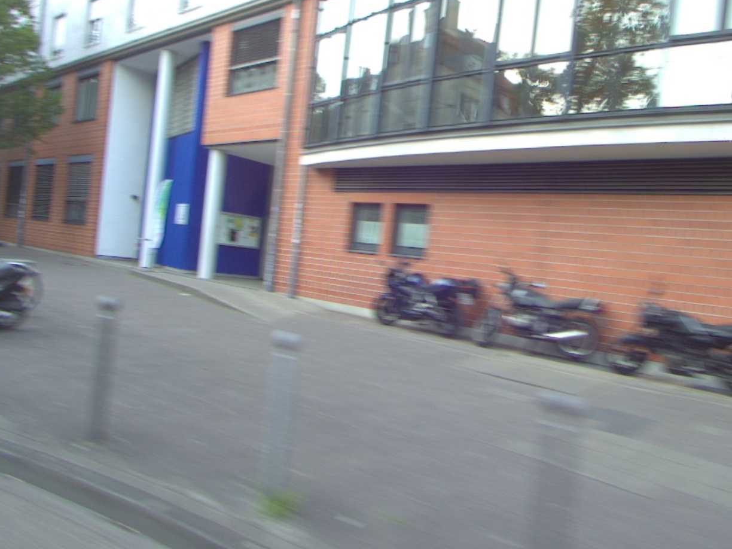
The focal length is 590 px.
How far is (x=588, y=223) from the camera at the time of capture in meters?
9.03

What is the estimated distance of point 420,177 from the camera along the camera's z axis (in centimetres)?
1158

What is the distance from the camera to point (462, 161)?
10558mm

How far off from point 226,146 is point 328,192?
185 inches

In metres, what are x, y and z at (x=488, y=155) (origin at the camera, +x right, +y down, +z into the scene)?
(2.07, -1.92, 9.82)

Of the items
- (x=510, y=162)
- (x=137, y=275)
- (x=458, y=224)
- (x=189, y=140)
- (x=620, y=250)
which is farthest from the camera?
(x=189, y=140)

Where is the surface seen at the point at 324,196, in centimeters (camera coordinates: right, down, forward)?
(-92, -170, 1357)

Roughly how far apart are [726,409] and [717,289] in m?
2.11

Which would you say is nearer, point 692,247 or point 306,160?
point 692,247

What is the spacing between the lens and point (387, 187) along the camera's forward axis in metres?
12.2

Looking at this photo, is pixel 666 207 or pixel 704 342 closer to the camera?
pixel 704 342

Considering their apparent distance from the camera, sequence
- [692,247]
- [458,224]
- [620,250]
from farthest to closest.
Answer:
[458,224] → [620,250] → [692,247]

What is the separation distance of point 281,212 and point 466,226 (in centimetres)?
554

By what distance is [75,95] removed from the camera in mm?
24578

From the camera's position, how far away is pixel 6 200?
29765 mm

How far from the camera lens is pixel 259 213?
19.8 m

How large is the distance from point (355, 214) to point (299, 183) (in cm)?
189

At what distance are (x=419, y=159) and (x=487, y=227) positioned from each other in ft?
5.91

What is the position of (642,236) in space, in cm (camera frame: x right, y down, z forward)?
(411, -54, 839)

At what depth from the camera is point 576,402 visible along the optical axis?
241 inches

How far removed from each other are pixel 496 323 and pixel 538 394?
280 centimetres

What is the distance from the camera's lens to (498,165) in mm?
10361
